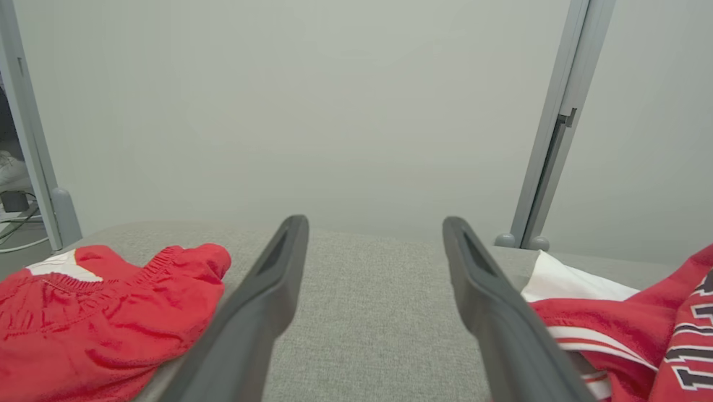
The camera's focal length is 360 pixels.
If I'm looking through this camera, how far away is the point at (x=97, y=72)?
696 millimetres
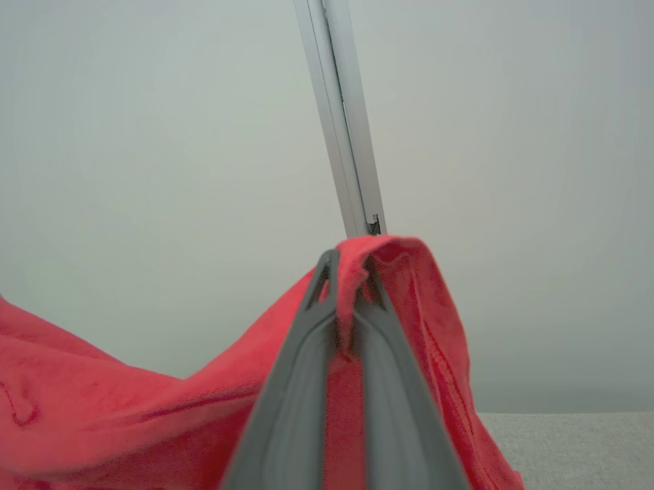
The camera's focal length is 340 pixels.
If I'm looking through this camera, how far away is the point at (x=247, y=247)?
641 millimetres
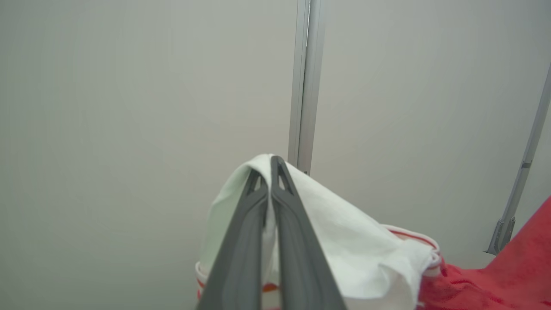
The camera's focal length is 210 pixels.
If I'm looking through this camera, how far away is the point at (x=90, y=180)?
436 millimetres
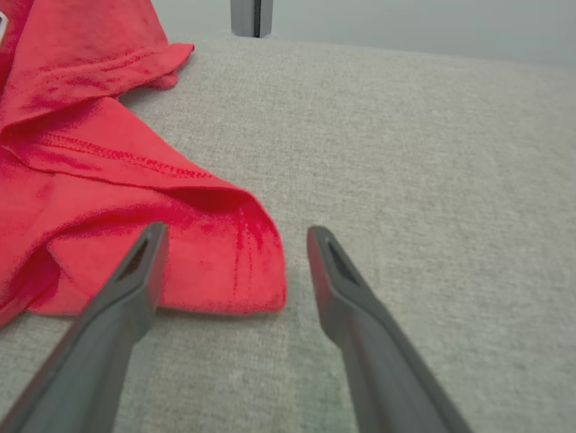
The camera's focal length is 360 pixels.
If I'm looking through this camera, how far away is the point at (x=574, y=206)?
171 millimetres
